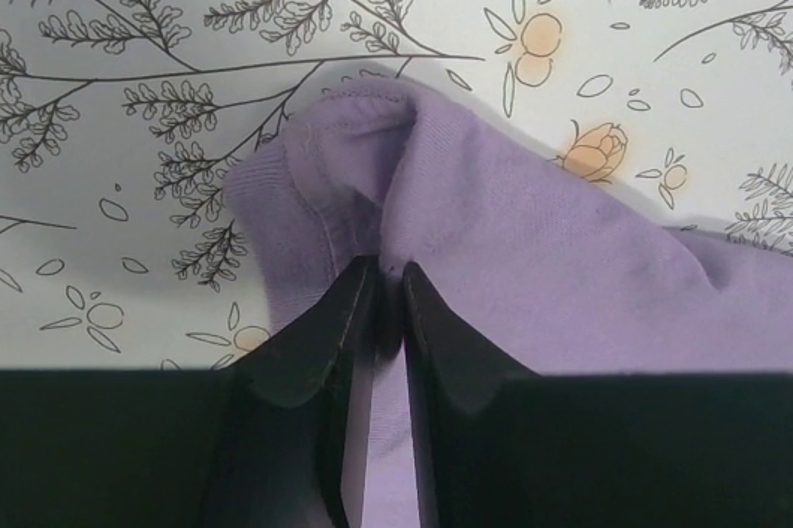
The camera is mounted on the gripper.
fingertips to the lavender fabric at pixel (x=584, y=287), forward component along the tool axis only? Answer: 0.010 m.
